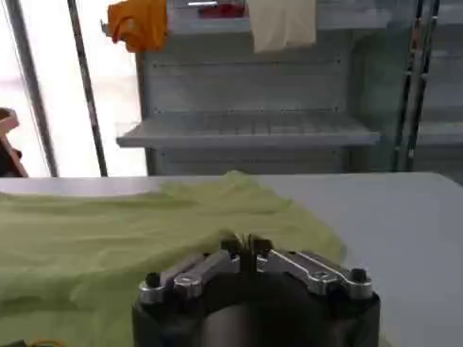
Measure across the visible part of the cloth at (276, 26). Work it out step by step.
Actual size ≈ 19.4 cm
Endpoints: (251, 26), (316, 26)
Size in pixels = 316 − 251 = 65 px
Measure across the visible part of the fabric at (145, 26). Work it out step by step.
Actual size ≈ 18.4 cm
Endpoints: (109, 26), (166, 26)
Size in pixels = 166 − 109 = 57 px
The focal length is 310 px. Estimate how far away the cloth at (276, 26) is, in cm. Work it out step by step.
Depth = focal length × actual size ÷ size in pixels = 310 × 19.4 ÷ 65 = 92.5 cm
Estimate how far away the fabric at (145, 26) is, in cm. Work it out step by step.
Depth = focal length × actual size ÷ size in pixels = 310 × 18.4 ÷ 57 = 100.1 cm
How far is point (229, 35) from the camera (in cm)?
129.3
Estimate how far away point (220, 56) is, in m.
1.328
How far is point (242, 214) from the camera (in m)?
0.422
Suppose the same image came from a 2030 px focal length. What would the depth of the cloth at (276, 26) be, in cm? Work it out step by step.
Depth = focal length × actual size ÷ size in pixels = 2030 × 19.4 ÷ 65 = 605.9 cm
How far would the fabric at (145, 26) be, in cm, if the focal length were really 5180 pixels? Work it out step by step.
Depth = focal length × actual size ÷ size in pixels = 5180 × 18.4 ÷ 57 = 1672.1 cm
